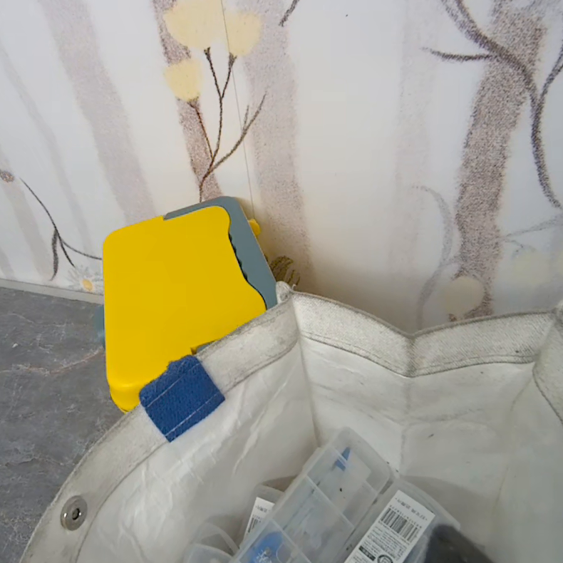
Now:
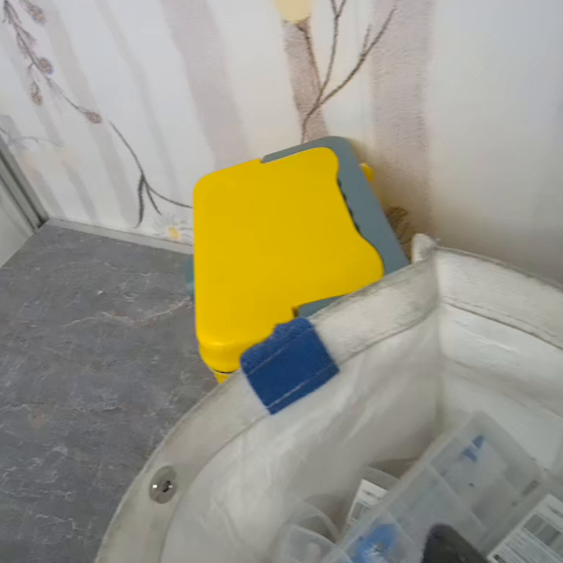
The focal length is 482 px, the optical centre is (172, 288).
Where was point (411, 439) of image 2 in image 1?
[294, 457]
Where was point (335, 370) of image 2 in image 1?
[221, 398]
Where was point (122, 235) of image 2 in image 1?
[36, 288]
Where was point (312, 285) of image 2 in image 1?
[208, 328]
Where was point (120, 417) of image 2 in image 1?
[37, 468]
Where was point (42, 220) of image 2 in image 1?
out of view
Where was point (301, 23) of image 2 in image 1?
[192, 101]
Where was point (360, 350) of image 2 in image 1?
[240, 380]
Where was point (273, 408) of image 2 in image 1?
[170, 436]
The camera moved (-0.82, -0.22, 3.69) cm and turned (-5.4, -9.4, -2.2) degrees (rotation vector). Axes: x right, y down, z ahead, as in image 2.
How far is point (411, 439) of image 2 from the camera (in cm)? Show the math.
In image 1: (294, 457)
Lens distortion: small, but non-square pixels can throw off triangulation
Estimated depth ≈ 29.0 cm
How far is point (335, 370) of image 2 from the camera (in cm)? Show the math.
In image 1: (221, 398)
Lens distortion: small, but non-square pixels can throw off triangulation
Estimated depth ≈ 23.2 cm
